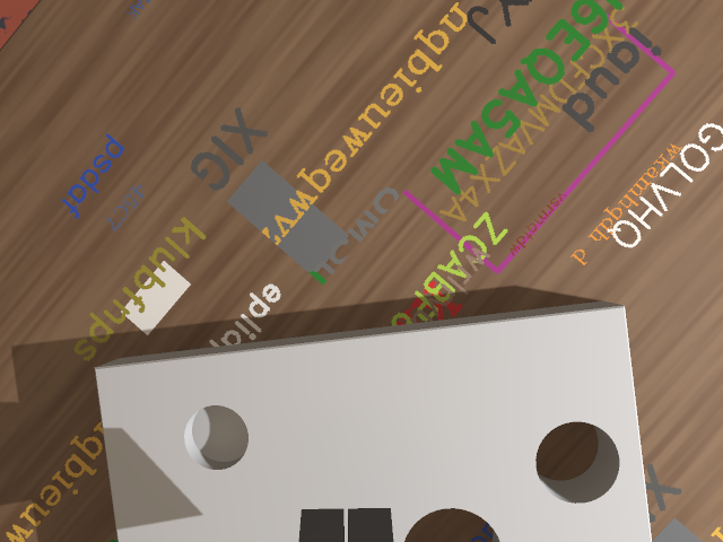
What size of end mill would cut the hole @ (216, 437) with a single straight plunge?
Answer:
19 mm
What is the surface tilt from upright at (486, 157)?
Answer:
90 deg
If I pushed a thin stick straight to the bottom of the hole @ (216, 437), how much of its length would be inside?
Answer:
6 mm
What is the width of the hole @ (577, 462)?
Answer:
23 mm
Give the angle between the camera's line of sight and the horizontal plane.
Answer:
87 deg
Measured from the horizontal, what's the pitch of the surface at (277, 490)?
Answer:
0 deg
